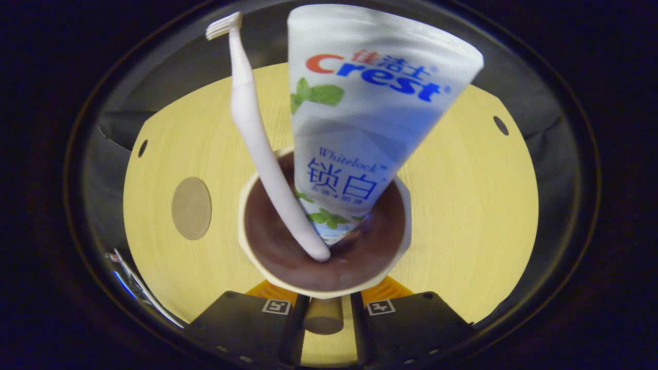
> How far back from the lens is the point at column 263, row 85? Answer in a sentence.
In this image, the depth of the point at column 263, row 85 is roughly 191 mm.
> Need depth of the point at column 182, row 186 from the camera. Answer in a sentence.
From the viewpoint of this photo, the point at column 182, row 186 is 168 mm away.
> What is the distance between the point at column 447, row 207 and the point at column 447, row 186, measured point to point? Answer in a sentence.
The straight-line distance between the point at column 447, row 207 and the point at column 447, row 186 is 27 mm.
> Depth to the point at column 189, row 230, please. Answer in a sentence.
From where the picture was taken, the point at column 189, row 230 is about 160 mm away.
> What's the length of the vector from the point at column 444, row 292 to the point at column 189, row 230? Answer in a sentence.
From the point at column 444, row 292 to the point at column 189, row 230 it is 329 mm.
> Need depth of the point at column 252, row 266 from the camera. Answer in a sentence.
The range from the camera to the point at column 252, row 266 is 152 mm.
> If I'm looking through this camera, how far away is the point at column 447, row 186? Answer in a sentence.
The estimated depth of the point at column 447, row 186 from the camera is 158 mm.
